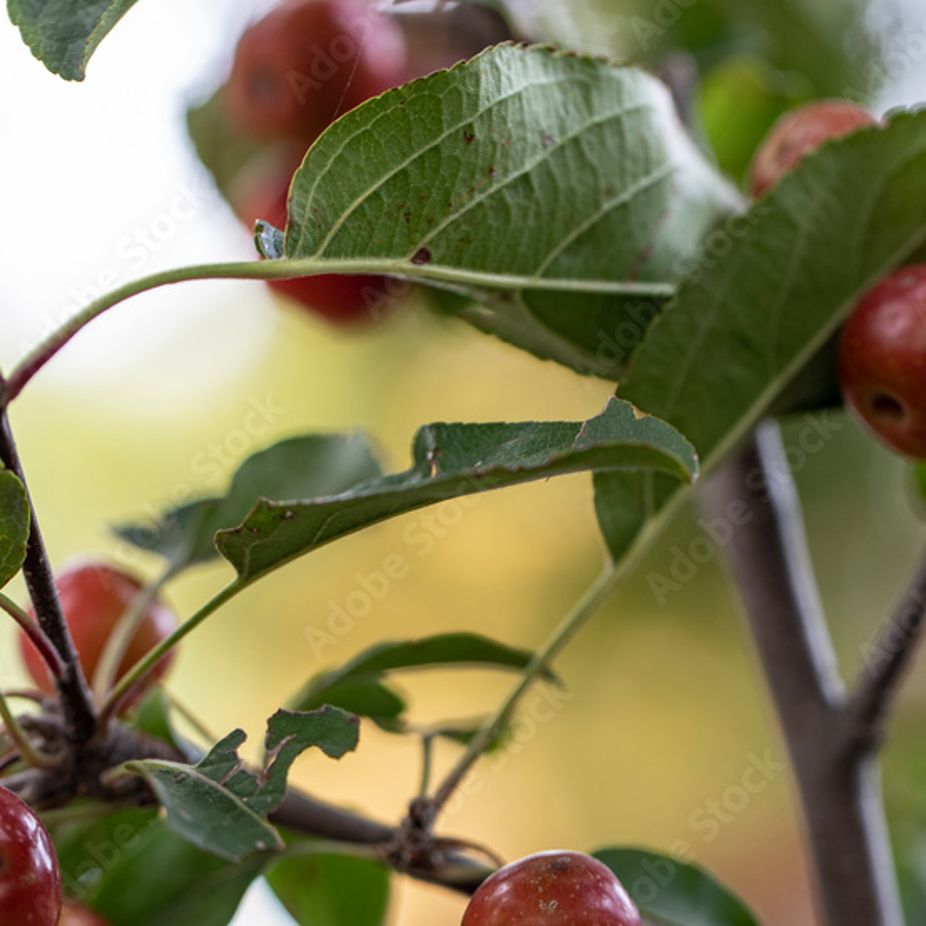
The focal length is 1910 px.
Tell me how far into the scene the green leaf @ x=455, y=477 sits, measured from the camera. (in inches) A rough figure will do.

approximately 8 inches

